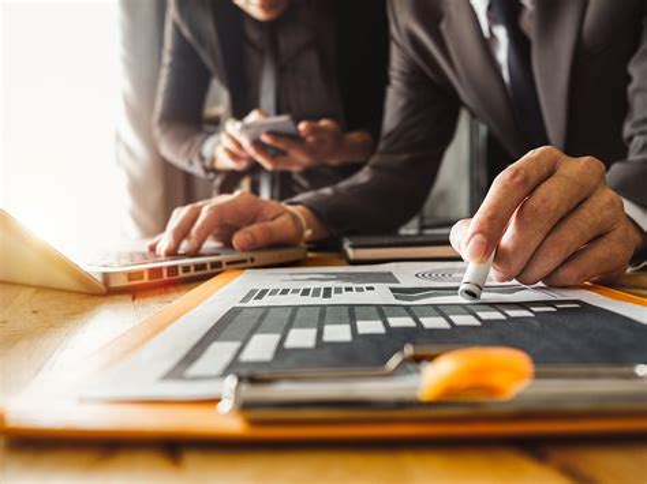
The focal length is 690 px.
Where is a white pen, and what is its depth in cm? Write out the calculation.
Pixel: (475, 280)
Endpoints: (464, 299), (492, 251)
Size in pixels = sqrt((492 - 464)**2 + (299 - 251)**2) = 56 px
Physical size ~ 3.5 cm
Depth = focal length * physical size / size in pixels = 690 * 3.5 / 56 = 43.1 cm
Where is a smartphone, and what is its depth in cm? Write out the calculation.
Pixel: (272, 128)
Endpoints: (240, 131), (298, 130)
Size in pixels = sqrt((298 - 240)**2 + (131 - 130)**2) = 58 px
Physical size ~ 8.4 cm
Depth = focal length * physical size / size in pixels = 690 * 8.4 / 58 = 99.9 cm
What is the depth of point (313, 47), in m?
1.290
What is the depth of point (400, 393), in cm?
28.6
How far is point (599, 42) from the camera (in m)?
0.709
